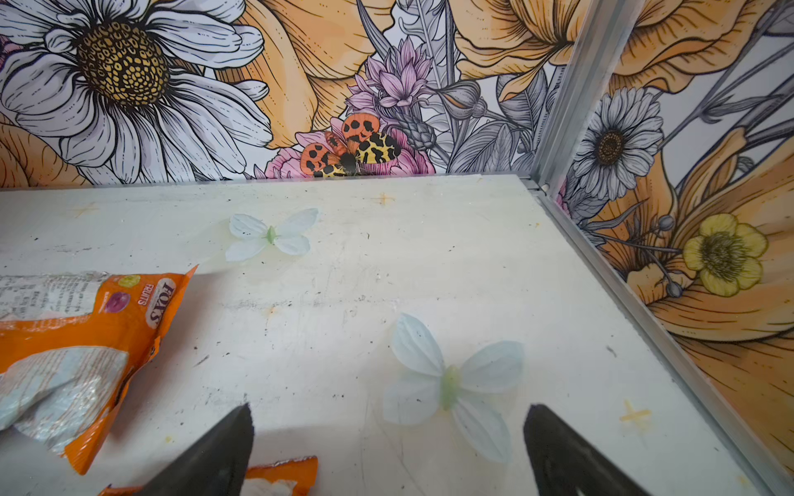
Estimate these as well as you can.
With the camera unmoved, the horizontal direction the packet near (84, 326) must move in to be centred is right.
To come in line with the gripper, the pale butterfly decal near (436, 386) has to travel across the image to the left.
